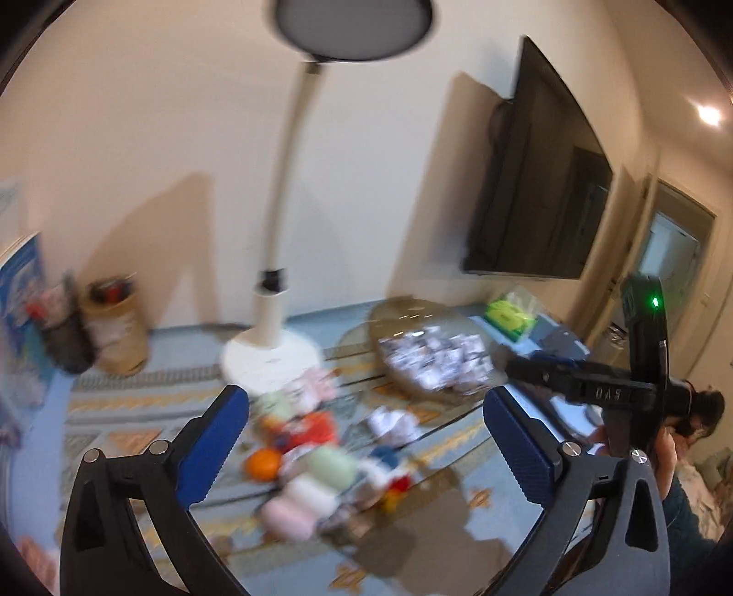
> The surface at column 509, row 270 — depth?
~24.7 inches
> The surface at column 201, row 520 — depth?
~7.6 inches
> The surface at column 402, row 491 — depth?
~10.9 inches
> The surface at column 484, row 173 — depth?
~22.0 inches
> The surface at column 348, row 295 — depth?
~22.5 inches
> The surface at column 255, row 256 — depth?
~17.0 inches
